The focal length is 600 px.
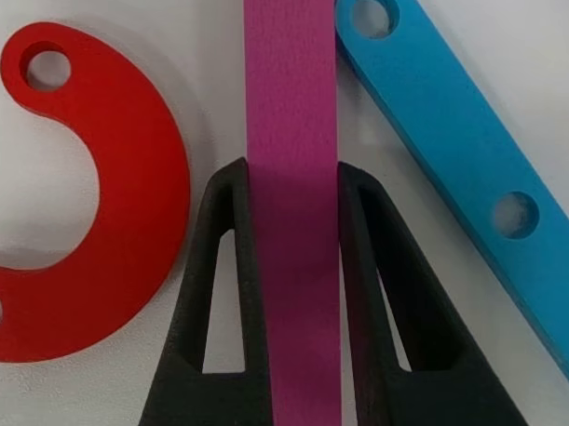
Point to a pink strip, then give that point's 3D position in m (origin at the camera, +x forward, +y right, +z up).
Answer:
(290, 92), at (0.114, 0.001, 0.023)

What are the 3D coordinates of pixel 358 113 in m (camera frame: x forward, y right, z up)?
(0.132, 0.016, 0.022)

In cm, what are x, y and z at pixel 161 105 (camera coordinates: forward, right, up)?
(12.2, -2.5, 2.2)

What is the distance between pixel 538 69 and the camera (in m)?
0.14

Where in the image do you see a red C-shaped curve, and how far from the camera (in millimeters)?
[108,194], 121 millimeters

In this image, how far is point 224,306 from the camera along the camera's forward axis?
0.406ft

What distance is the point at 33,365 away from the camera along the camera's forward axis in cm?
12.4

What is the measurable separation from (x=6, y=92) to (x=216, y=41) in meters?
0.04

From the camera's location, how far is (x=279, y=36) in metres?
0.11

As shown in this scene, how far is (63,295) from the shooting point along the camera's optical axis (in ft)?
0.39

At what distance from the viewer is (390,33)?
0.12 meters

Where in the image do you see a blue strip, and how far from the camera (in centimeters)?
(500, 203), 12.9 centimeters

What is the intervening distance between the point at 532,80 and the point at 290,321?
3.00 inches

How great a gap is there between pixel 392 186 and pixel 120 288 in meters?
0.06

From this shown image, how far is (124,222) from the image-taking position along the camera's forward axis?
12.1 cm

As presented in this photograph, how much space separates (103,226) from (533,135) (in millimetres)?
95

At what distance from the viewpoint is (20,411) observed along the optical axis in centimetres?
12.3
